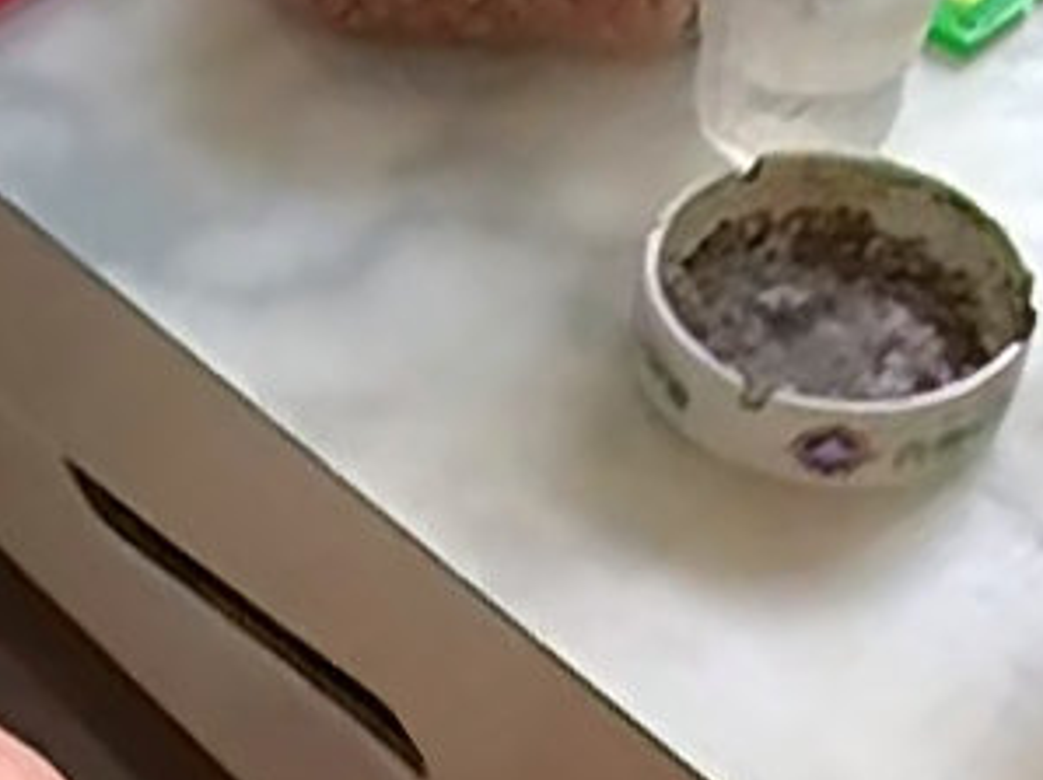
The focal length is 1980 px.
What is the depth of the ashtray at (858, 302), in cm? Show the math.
Edge pixels: (634, 320), (1037, 320)
True span: about 10.6 cm
Apparent span = 1037 - 634 = 403 px
Distance = focal length * true span / apparent span = 1980 * 10.6 / 403 = 52.1 cm
